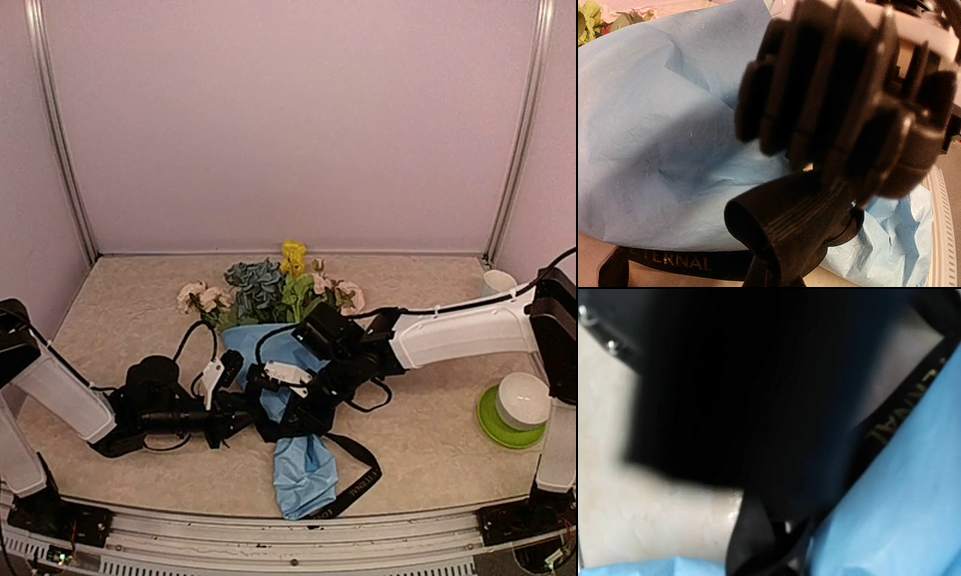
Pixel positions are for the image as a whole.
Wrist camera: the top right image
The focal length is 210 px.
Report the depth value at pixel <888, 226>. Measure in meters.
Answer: 0.145
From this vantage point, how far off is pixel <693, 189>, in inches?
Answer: 4.6
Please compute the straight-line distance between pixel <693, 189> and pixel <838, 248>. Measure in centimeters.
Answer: 10.1
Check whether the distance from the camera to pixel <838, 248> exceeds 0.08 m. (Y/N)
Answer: Y
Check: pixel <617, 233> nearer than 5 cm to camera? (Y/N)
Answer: N
